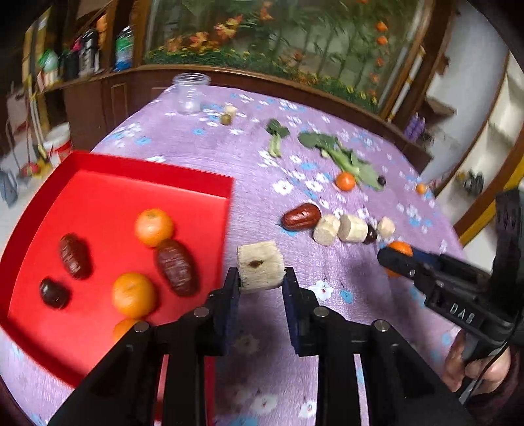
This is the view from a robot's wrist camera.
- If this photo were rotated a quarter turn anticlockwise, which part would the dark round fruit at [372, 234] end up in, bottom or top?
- Top.
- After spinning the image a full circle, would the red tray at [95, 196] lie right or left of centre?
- Left.
